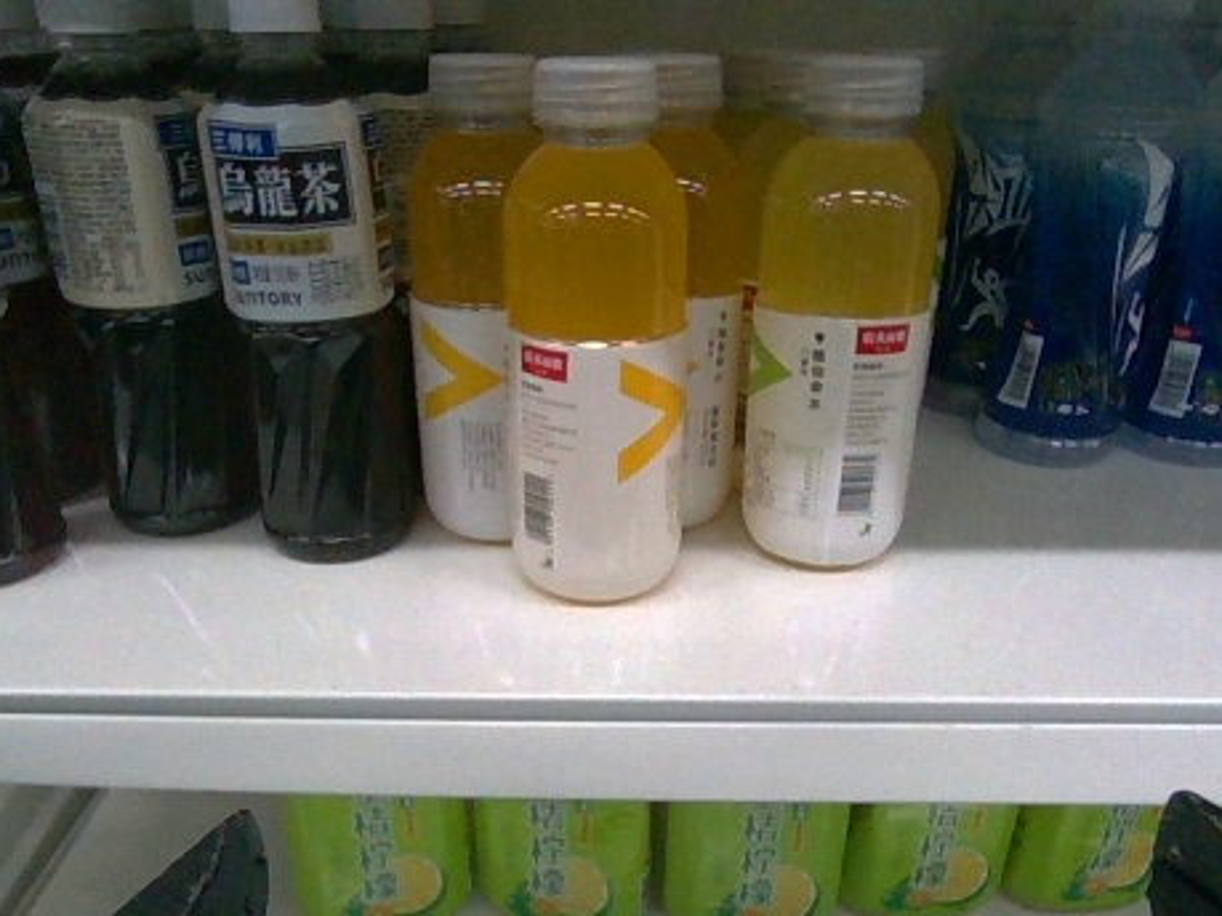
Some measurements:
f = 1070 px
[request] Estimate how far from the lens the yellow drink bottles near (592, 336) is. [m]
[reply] 0.350 m.
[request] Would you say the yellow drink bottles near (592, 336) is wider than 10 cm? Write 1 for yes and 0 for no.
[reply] 0
